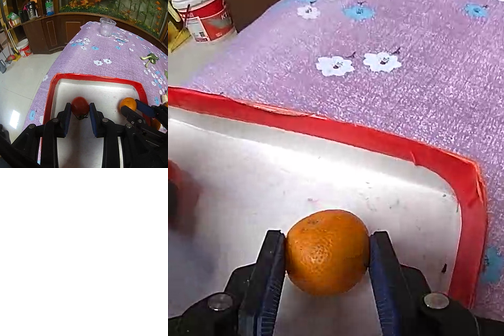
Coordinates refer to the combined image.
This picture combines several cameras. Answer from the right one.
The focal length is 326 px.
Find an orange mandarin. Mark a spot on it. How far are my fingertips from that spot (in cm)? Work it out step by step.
Where the fingertips would meet: at (327, 246), depth ≈ 12.9 cm
Orange mandarin: at (328, 251), depth ≈ 10.9 cm
Ahead = object depth − fingertip depth = 10.9 − 12.9 = -2.0 cm
Right of the fingertips ≈ 0.0 cm
Down from the fingertips ≈ -0.4 cm
Distance = √(ahead² + right² + down²) = √((-2.0)² + 0.0² + (-0.4)²) = 2.0 cm
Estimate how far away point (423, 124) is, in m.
0.184
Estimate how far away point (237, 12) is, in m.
1.550
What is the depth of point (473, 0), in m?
0.256
